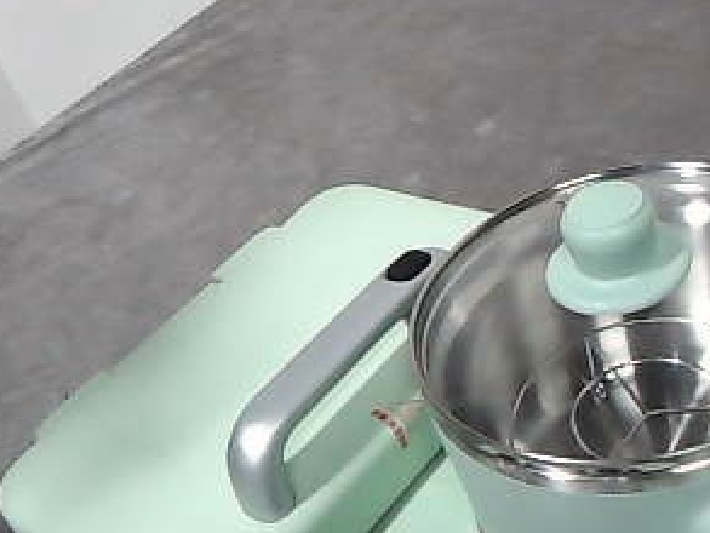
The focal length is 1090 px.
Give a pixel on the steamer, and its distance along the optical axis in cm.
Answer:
[640, 471], 32.1 cm

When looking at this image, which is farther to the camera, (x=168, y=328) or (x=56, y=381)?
(x=56, y=381)

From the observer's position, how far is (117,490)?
46.9 cm

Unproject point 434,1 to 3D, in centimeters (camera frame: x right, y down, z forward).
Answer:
(7.0, -22.8, 96.4)

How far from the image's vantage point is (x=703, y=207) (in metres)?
0.401

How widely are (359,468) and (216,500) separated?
0.060 meters

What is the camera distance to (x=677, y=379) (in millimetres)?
381

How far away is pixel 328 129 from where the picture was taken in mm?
844

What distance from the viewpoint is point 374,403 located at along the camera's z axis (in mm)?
450

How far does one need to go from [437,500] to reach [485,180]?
318 millimetres

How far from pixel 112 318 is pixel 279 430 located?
1.120 feet

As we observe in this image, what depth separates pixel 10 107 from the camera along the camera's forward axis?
1.662 metres

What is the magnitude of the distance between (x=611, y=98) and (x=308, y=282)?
0.315m

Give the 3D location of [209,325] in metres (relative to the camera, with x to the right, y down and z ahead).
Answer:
(-0.071, 0.029, 0.541)

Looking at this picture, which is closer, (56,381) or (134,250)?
(56,381)

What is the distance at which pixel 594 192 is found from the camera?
35.9 cm

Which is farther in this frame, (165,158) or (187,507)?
(165,158)

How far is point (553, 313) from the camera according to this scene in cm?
40.9
